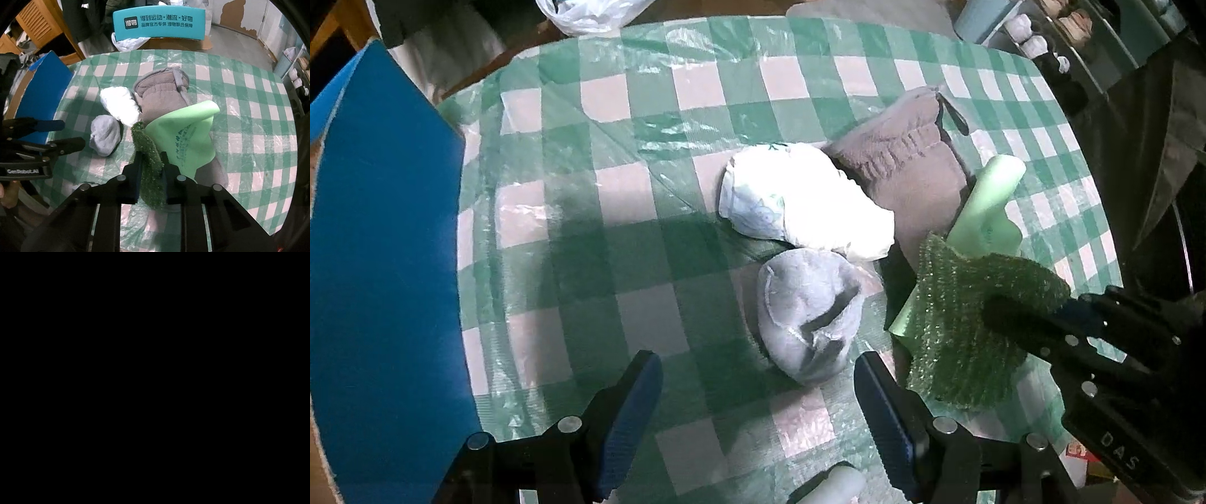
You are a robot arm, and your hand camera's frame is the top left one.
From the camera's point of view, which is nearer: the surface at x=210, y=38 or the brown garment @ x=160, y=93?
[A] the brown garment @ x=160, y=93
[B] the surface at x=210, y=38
A
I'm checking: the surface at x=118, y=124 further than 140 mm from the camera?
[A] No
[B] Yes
B
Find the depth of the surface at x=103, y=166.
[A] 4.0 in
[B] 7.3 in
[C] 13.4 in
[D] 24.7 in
B
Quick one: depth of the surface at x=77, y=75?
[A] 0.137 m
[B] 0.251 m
B
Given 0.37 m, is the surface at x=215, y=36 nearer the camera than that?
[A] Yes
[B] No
B
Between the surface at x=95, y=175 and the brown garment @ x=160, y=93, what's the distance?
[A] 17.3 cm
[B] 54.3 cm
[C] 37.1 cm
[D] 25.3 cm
A
